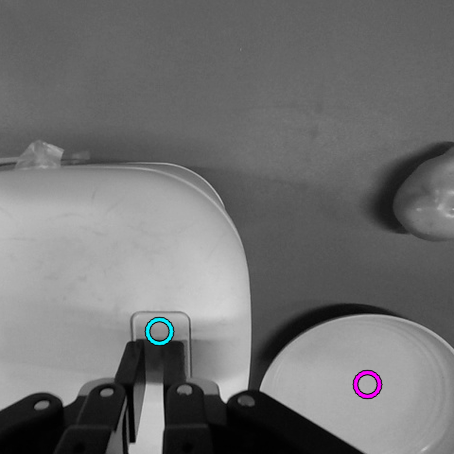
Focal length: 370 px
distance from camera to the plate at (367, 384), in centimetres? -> 35.2
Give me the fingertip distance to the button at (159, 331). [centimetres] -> 1.0
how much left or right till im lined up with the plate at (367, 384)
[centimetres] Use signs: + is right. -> 18.9
